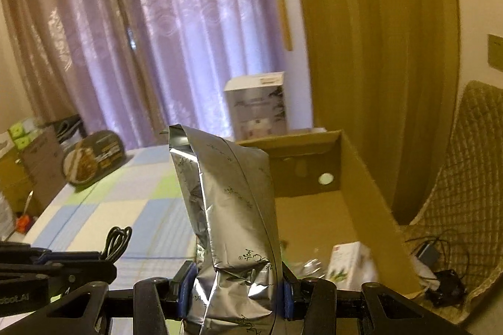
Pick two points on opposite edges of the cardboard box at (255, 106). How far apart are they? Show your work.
Actual span ~ 12.8 cm
Endpoints: (229, 109), (285, 103)
Apparent span = sqrt((285 - 229)**2 + (109 - 103)**2) = 56 px
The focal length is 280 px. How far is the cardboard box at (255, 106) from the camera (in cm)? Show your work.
Distance = focal length * actual span / apparent span = 280 * 12.8 / 56 = 64.0 cm
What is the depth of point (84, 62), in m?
1.421
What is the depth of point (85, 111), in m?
1.617
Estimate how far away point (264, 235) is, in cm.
10.7
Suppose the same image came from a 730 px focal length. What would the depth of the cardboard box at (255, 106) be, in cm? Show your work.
Distance = focal length * actual span / apparent span = 730 * 12.8 / 56 = 166.9 cm
